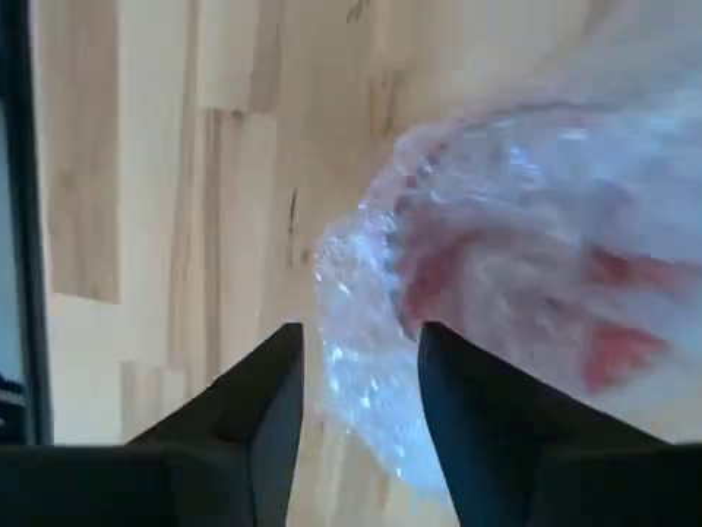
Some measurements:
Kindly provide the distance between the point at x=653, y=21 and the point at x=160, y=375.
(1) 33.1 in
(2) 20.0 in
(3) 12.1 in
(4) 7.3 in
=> (3) 12.1 in
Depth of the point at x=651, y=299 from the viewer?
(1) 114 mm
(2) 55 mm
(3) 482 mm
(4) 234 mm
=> (4) 234 mm
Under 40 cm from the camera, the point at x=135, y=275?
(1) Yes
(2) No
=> (1) Yes
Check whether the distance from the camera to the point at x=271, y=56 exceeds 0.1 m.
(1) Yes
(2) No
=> (1) Yes
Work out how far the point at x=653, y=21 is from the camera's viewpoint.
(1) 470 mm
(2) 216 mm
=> (2) 216 mm
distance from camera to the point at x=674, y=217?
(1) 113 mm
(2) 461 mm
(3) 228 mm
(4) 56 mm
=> (3) 228 mm
